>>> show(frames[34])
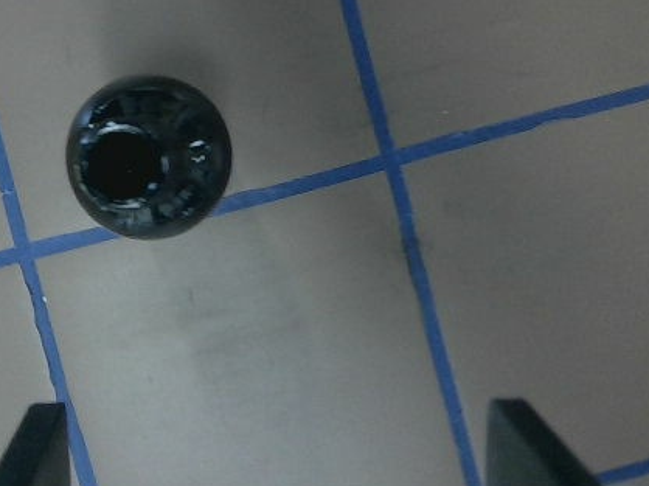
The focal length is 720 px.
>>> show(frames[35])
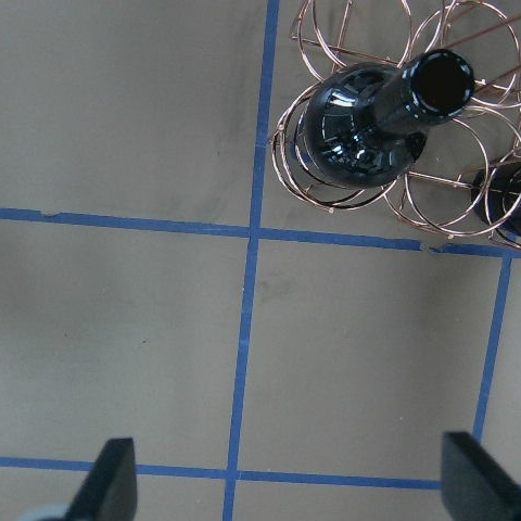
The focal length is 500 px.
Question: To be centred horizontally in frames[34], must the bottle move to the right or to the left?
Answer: right

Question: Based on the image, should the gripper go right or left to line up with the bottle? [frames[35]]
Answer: right

